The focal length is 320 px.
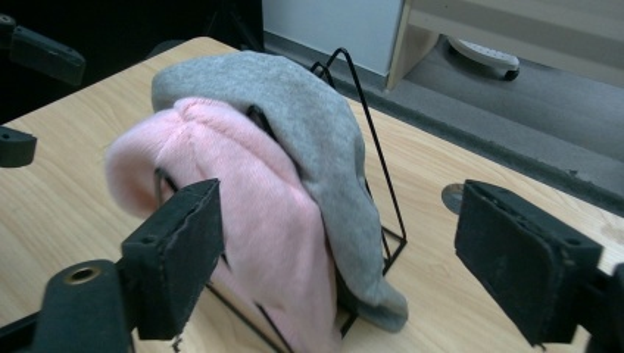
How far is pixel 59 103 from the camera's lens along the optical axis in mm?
472

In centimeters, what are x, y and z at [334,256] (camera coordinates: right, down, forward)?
(1.4, 4.7, 18.6)

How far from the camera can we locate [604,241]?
1.093 feet

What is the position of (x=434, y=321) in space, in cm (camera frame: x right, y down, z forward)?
(10.8, 12.7, 27.7)

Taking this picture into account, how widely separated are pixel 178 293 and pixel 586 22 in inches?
53.25

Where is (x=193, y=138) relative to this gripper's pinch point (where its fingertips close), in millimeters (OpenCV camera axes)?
(-64, -24, 36)

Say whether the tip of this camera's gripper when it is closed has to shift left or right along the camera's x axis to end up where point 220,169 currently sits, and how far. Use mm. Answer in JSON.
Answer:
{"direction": "left", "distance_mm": 51}

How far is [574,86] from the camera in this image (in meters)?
1.570

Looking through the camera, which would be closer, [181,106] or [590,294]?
[590,294]

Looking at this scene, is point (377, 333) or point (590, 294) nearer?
point (590, 294)

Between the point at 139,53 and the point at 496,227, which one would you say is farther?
the point at 139,53

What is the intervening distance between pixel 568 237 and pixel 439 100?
1.553 metres

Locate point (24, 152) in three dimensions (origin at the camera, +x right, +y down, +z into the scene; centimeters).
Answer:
(-15.6, -1.3, 17.3)

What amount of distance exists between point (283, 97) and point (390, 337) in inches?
8.53

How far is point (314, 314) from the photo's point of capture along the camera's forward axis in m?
0.186

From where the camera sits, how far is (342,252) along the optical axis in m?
0.179

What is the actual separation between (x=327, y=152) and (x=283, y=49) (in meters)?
1.694

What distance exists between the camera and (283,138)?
175mm

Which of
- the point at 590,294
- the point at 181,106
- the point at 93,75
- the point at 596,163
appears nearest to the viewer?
the point at 590,294

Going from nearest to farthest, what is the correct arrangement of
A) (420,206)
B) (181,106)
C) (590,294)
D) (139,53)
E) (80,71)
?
(590,294) → (181,106) → (80,71) → (420,206) → (139,53)

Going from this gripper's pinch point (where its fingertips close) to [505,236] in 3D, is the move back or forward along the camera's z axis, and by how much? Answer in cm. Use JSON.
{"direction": "back", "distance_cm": 3.6}

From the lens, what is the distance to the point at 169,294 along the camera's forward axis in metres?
0.063

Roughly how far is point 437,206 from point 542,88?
161.1 centimetres

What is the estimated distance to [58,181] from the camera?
0.373 metres

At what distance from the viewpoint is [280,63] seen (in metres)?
0.190

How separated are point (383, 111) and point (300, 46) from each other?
0.592 meters

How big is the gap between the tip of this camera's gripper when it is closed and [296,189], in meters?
0.057
